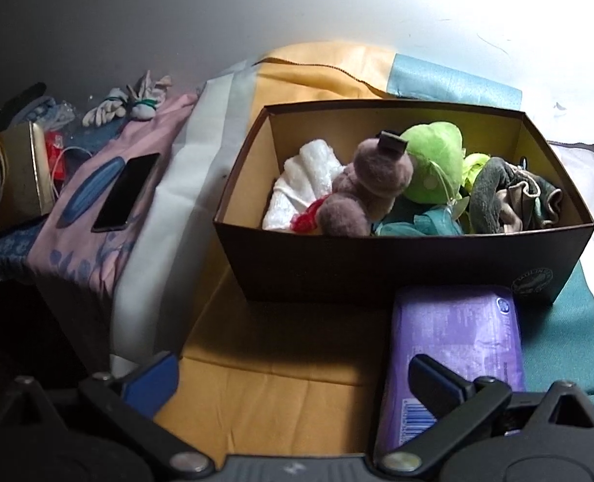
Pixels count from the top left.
Q1. Ranking the point at (519, 173) and the point at (132, 197) by distance from the camera, which comes out farther?
A1. the point at (132, 197)

Q2. how far between the point at (589, 327) and the point at (519, 173)
A2. 17.4 cm

Q3. Camera-to-point at (589, 327) range?
A3. 26.6 cm

Q4. Can you see whether the point at (118, 132) or the point at (329, 220) is farther from the camera?
A4. the point at (118, 132)

Q5. i need the depth for the point at (110, 178)
A5. 57.2 cm

Q6. how far away is the point at (291, 54) from the camera in this shot
A6. 56.3 cm

